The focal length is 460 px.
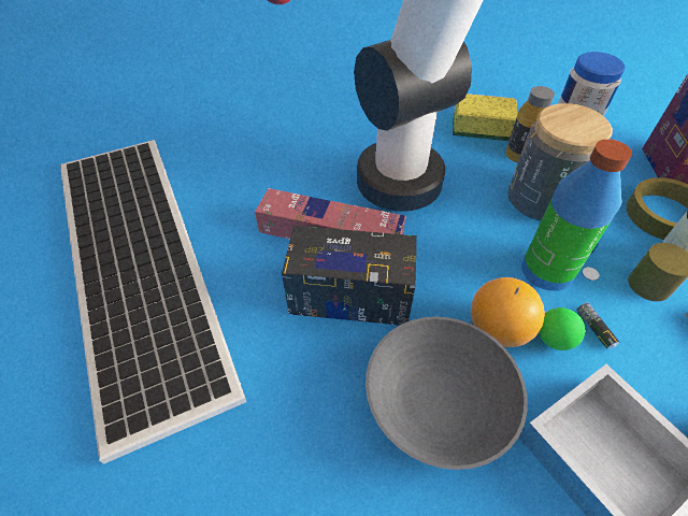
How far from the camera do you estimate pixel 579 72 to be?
0.624 metres

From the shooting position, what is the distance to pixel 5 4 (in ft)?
3.299

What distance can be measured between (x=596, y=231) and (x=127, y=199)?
544 millimetres

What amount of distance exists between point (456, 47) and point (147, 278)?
40.2 cm

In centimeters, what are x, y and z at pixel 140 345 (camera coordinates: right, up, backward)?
(-20.3, -8.7, -46.2)

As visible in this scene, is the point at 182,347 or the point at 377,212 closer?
the point at 182,347

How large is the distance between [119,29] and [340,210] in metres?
0.709

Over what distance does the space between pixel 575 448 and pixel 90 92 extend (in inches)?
33.88

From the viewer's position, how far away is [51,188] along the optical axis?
0.633 metres

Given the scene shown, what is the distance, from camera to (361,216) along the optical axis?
0.545m

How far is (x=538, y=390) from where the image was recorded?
44.8 centimetres

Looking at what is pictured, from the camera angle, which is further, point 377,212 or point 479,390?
point 377,212

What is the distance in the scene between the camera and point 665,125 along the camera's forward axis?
0.629m

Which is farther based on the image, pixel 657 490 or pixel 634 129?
pixel 634 129

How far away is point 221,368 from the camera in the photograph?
0.446 metres

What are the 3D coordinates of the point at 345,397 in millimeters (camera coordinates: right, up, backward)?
(2, -134, -445)

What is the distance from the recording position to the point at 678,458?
39.2 centimetres
